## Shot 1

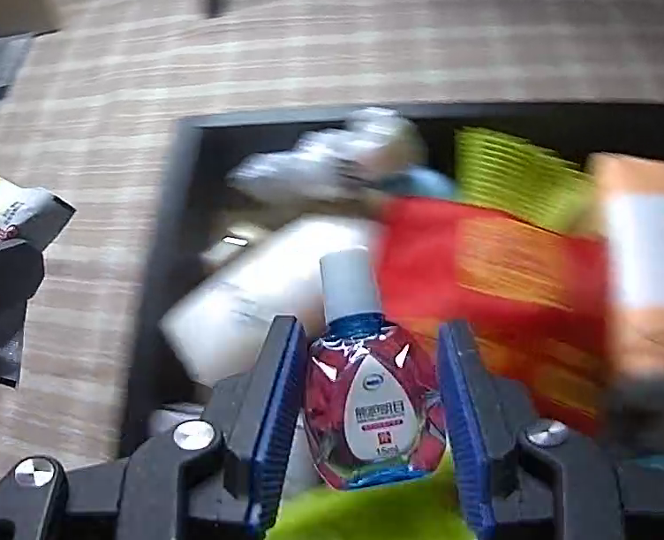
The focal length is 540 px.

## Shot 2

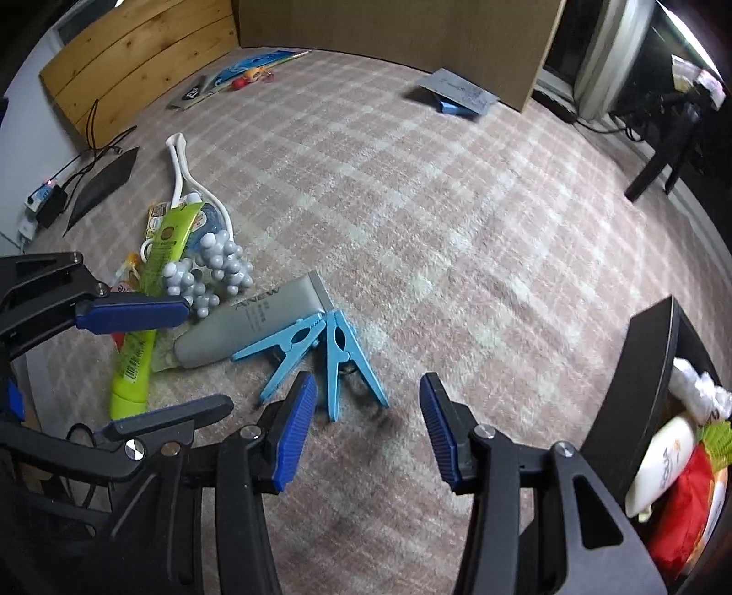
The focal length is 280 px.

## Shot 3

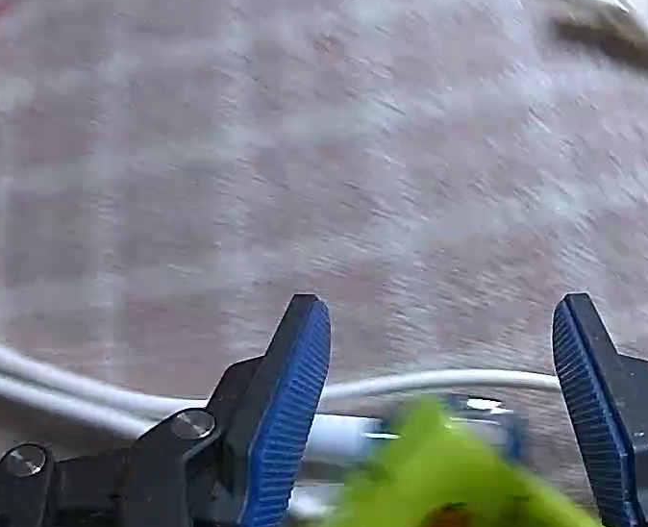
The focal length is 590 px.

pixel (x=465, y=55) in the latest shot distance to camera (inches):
7
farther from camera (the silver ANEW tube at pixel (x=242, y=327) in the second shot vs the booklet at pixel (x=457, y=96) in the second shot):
booklet
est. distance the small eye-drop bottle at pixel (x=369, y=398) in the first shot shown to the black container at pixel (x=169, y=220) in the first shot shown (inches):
6
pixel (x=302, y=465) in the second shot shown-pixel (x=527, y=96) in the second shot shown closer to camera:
pixel (x=302, y=465) in the second shot shown
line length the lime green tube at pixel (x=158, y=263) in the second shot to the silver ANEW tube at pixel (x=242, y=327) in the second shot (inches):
3
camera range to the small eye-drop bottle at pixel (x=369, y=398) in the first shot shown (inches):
4
